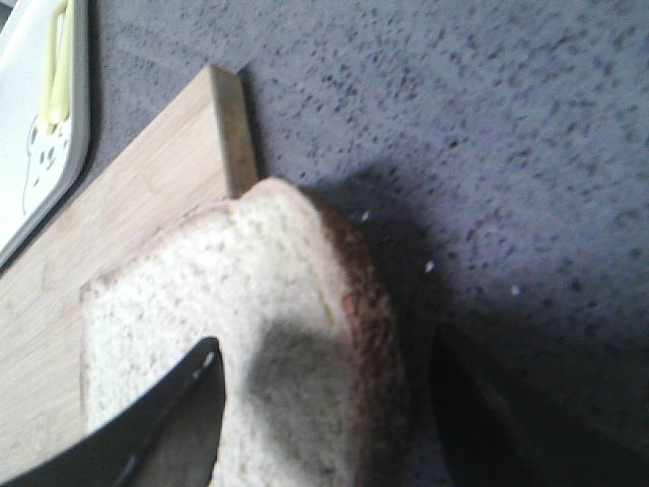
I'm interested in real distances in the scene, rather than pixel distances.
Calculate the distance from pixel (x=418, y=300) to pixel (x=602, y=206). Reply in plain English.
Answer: distance from pixel (x=418, y=300) to pixel (x=602, y=206) is roughly 2 in
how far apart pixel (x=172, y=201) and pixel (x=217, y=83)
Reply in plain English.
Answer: The actual distance between pixel (x=172, y=201) and pixel (x=217, y=83) is close to 2 in.
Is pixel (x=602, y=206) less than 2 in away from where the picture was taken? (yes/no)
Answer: no
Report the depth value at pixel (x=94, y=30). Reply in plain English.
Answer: The camera depth at pixel (x=94, y=30) is 14 in.
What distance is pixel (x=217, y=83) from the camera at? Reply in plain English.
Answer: From where the picture was taken, pixel (x=217, y=83) is about 8 in away.
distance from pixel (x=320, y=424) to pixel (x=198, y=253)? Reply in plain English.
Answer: The distance from pixel (x=320, y=424) to pixel (x=198, y=253) is 3 in.
